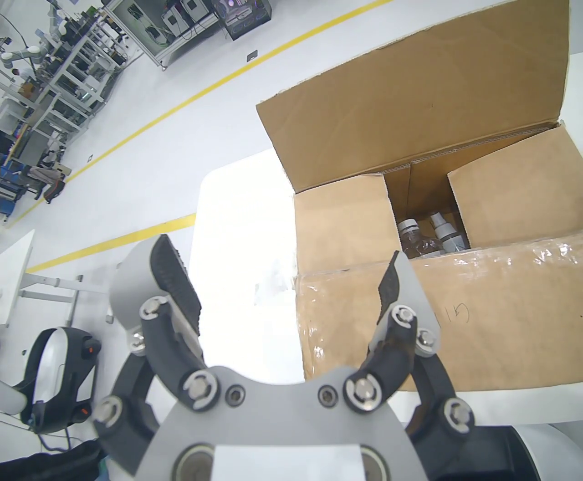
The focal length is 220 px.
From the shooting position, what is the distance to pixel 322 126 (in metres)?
0.245

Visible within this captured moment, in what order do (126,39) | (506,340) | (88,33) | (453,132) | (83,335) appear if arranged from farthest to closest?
1. (126,39)
2. (88,33)
3. (83,335)
4. (453,132)
5. (506,340)

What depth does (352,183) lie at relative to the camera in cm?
27.4

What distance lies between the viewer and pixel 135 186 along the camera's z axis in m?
2.073

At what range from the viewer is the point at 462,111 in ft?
0.713

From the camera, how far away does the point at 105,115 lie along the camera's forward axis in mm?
3256

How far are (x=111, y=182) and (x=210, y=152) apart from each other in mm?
1456

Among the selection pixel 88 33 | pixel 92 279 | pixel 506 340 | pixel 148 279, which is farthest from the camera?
pixel 88 33

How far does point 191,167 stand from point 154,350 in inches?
77.65

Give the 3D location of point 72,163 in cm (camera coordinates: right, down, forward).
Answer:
(-332.6, -123.9, 320.7)

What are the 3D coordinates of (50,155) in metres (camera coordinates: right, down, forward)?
(-4.223, -1.582, 3.607)

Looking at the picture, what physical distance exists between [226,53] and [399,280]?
2959 millimetres

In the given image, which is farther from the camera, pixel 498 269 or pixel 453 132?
pixel 453 132

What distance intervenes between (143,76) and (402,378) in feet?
14.584

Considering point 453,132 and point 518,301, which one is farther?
point 453,132

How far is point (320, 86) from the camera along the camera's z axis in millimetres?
213

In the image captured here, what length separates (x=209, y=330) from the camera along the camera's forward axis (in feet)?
1.625

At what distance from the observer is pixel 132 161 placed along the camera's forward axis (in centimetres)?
227.9

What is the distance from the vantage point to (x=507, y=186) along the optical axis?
22.5 cm

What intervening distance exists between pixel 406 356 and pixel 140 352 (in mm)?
91

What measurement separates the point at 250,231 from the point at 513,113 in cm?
47.3

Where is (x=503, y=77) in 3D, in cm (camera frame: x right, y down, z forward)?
(21.1, -15.9, 18.4)

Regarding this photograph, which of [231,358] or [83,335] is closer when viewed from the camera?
[231,358]
